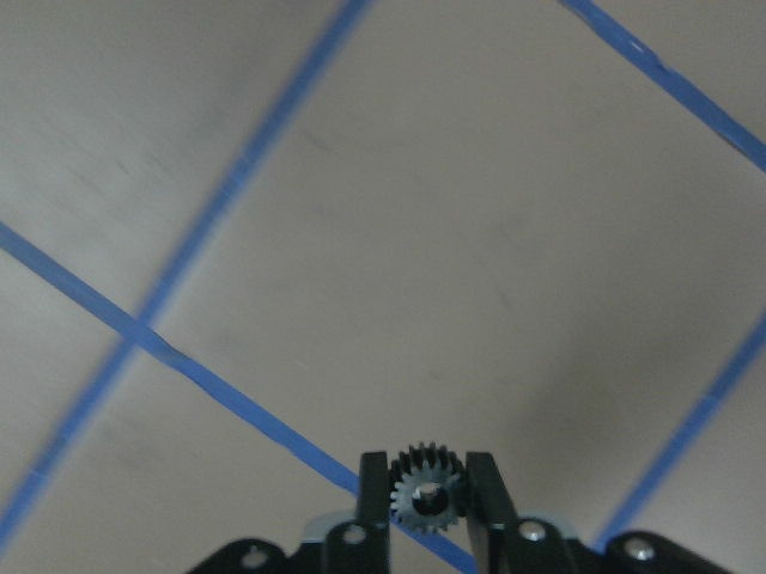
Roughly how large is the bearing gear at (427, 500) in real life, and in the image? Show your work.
Real size ≈ 2.1 cm
Edges: (427, 447), (427, 532)
Size in the image = 532 - 447 = 85 px
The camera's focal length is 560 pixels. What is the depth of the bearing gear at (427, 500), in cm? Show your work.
Distance from the camera = focal length × real size / size in the image = 560 × 2.1 / 85 = 13.8 cm
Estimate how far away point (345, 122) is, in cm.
25.4
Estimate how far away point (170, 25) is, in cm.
24.9
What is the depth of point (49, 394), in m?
0.26
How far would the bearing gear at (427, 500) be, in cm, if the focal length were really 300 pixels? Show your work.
Distance from the camera = focal length × real size / size in the image = 300 × 2.1 / 85 = 7.4 cm
